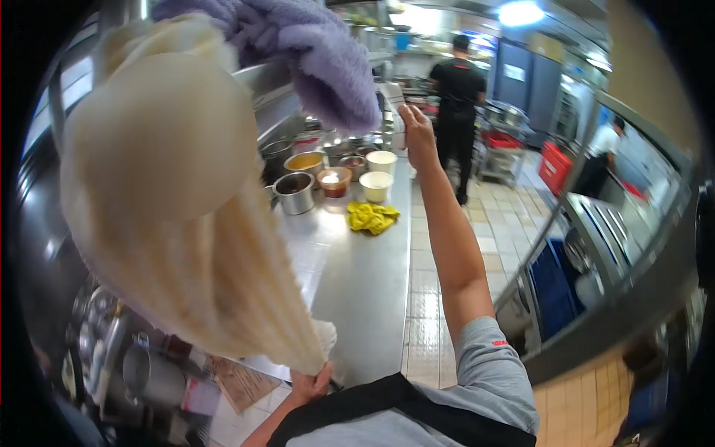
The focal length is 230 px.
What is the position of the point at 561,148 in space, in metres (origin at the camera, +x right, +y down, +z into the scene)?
(2.614, -1.165, 2.013)

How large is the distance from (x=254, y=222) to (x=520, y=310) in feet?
4.091

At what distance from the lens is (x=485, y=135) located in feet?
7.272

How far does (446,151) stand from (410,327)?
1.523 m

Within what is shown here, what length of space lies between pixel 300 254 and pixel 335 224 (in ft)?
0.617

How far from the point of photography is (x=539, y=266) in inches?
32.89

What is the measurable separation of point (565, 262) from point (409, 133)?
2.903 ft

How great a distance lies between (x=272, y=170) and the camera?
57.83 inches

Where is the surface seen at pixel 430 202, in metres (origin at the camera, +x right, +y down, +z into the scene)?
(0.109, -0.054, 0.365)

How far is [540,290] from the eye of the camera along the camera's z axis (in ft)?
2.575

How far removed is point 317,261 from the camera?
2.572ft

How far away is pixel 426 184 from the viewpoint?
0.362 metres

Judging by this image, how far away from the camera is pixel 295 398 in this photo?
0.296 m

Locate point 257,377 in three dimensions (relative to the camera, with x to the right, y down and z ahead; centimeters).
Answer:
(-72.1, 95.3, 119.9)

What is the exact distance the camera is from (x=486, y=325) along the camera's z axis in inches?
9.78

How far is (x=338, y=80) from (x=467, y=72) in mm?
1912

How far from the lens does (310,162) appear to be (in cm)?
106.7
